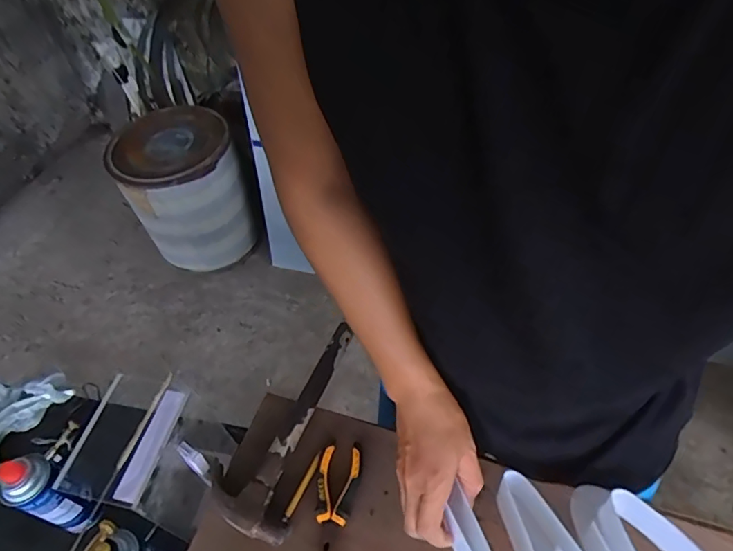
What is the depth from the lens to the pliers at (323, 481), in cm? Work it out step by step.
Edge pixels: (354, 444), (342, 527)
True span across the line of sight ≈ 10.1 cm
Span in the image = √((354 − 342)² + (527 − 444)²) = 84 px
Focal length ≈ 500 px
Distance from the camera = focal length × true span / span in the image = 500 × 10.1 / 84 = 60.1 cm
